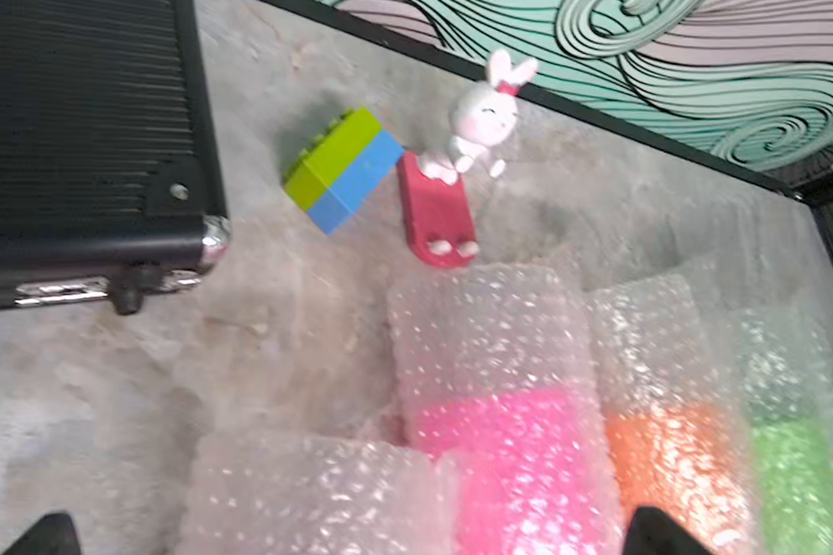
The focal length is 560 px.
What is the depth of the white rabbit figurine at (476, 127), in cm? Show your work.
Actual size ≈ 9.1 cm
Edge pixels: (440, 180), (523, 60)
Size in pixels = √((523 - 440)² + (180 - 60)²) = 146 px
Depth = focal length × actual size / size in pixels = 560 × 9.1 / 146 = 34.9 cm
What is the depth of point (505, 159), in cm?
44.8
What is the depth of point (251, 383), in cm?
27.9
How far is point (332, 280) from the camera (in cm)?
32.4
